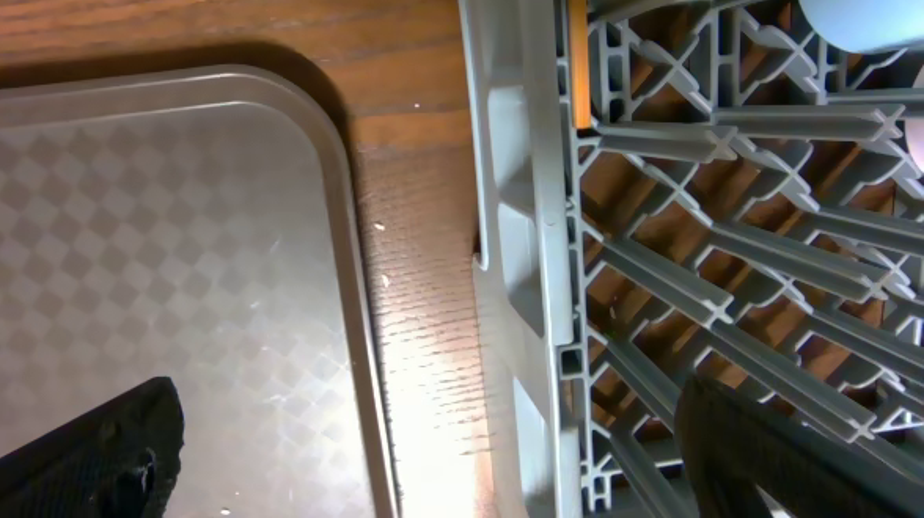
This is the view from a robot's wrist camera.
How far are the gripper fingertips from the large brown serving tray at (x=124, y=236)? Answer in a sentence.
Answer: The Euclidean distance from the gripper fingertips to the large brown serving tray at (x=124, y=236) is 19.9 cm.
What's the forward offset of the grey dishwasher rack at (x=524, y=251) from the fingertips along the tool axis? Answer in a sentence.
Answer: The approach-axis offset between the TCP and the grey dishwasher rack at (x=524, y=251) is 7.8 cm.
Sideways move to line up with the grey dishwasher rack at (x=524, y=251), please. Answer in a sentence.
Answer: The arm's lateral step to align the jaws with the grey dishwasher rack at (x=524, y=251) is 3.5 cm right.
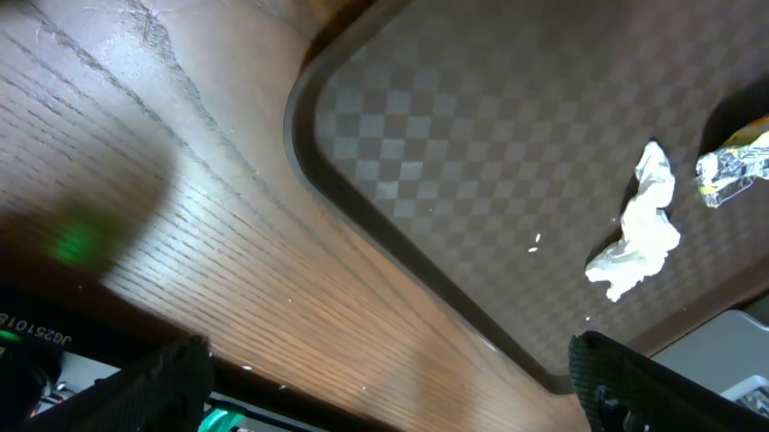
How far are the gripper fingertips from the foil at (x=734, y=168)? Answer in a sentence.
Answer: The Euclidean distance from the gripper fingertips to the foil at (x=734, y=168) is 30.8 cm.
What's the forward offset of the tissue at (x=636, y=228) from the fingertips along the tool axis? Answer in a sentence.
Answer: The approach-axis offset between the TCP and the tissue at (x=636, y=228) is 17.1 cm.
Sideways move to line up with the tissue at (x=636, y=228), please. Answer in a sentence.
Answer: The arm's lateral step to align the jaws with the tissue at (x=636, y=228) is 17.6 cm right.
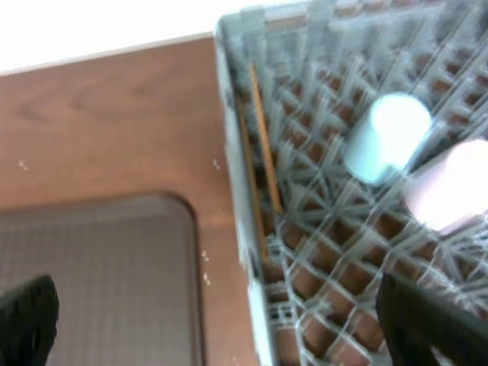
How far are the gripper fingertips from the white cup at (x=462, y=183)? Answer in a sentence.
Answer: The Euclidean distance from the gripper fingertips to the white cup at (x=462, y=183) is 30.5 cm.
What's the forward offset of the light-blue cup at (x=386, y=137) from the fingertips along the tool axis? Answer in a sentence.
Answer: The approach-axis offset between the TCP and the light-blue cup at (x=386, y=137) is 24.2 cm.
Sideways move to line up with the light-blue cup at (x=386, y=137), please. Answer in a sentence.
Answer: The arm's lateral step to align the jaws with the light-blue cup at (x=386, y=137) is 17.3 cm right.
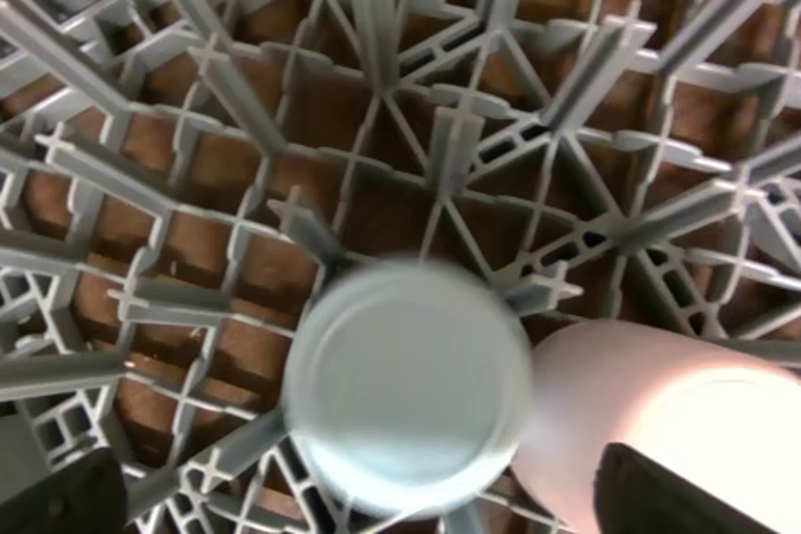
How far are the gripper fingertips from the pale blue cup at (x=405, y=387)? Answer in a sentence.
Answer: The Euclidean distance from the gripper fingertips to the pale blue cup at (x=405, y=387) is 4.3 cm.
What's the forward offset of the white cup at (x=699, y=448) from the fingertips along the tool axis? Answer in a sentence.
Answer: The approach-axis offset between the TCP and the white cup at (x=699, y=448) is 2.5 cm.
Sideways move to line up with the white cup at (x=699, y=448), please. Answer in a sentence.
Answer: The arm's lateral step to align the jaws with the white cup at (x=699, y=448) is 7.7 cm right.
